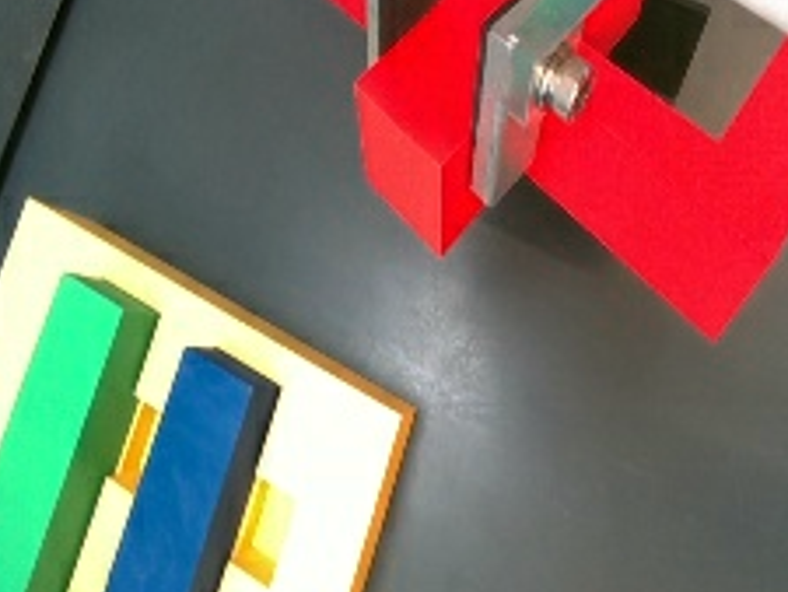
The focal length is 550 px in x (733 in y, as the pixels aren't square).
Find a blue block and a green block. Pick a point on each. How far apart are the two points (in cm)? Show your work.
Blue block: at (187, 509), depth ≈ 23.9 cm
Green block: at (75, 411), depth ≈ 25.3 cm
Difference in the image plane ≈ 6.5 cm
Depth difference = 25.3 - 23.9 = 1.4 cm
Total distance = √(difference in the image plane² + depth difference²) = √(6.5² + 1.4²) = 6.6 cm
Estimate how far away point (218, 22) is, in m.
0.364
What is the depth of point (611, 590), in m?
0.282
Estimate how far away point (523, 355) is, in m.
0.305
